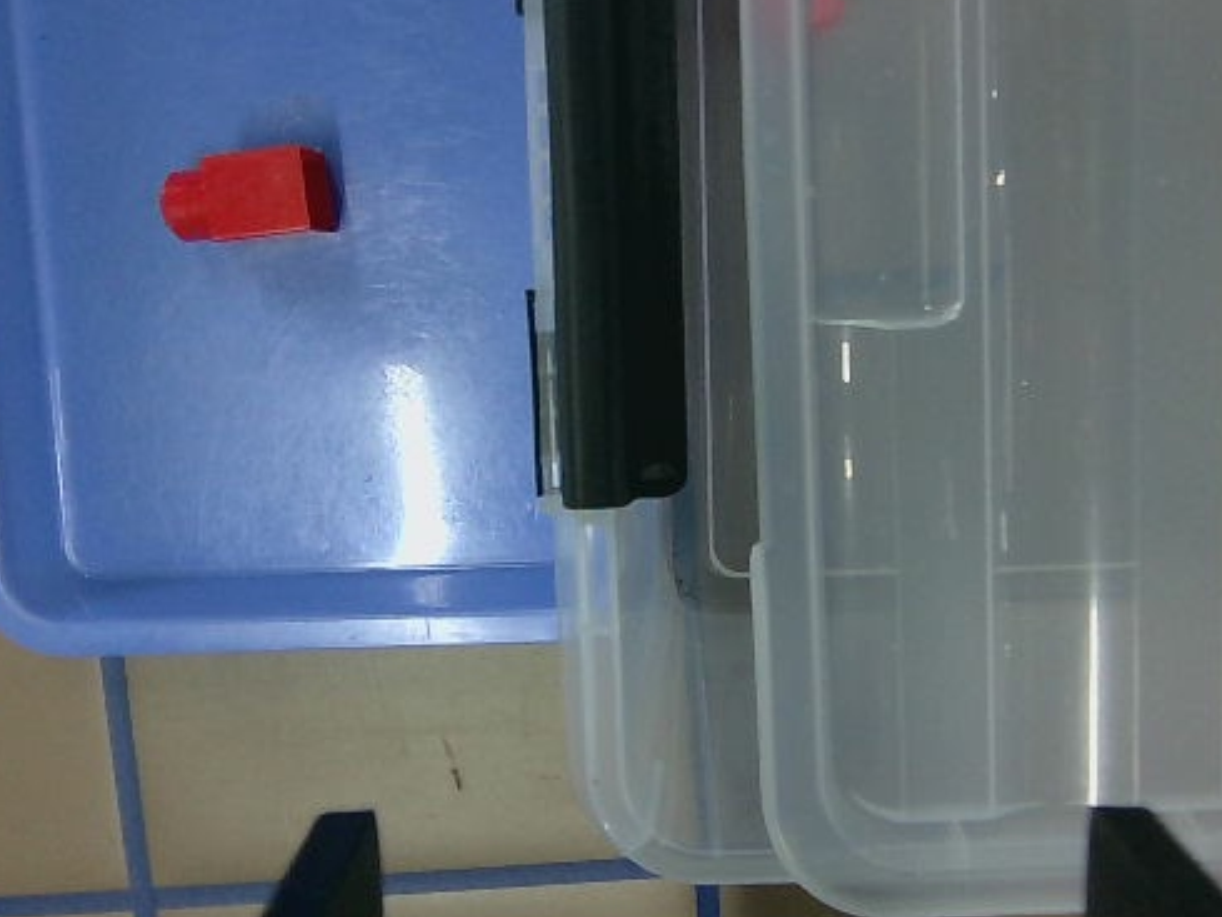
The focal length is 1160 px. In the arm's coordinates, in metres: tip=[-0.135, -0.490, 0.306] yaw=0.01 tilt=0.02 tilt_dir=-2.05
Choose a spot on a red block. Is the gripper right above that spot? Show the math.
Red block: at (253, 193)
Where the gripper would land: (688, 455)
Offset right in the picture ≈ -0.160 m
Offset up in the picture ≈ 0.104 m
Picture right, in the arm's axes = (cos(yaw), sin(yaw)) = (cos(0.01), sin(0.01)) = (1.000, 0.010)
Picture up, in the arm's axes = (-sin(yaw), cos(yaw)) = (-0.010, 1.000)
Move = offset right * picture right + offset up * picture up = -0.160 * (1.000, 0.010) + 0.104 * (-0.010, 1.000) = (-0.161, 0.102) m
Goal = tip + move = (-0.135, -0.490) + (-0.161, 0.102) = (-0.296, -0.388) m
Length of the move = sqrt((-0.161)^2 + 0.102^2) = 0.191 m
Lined up (within 0.02 m)? 0.191 >= 0.02, so no
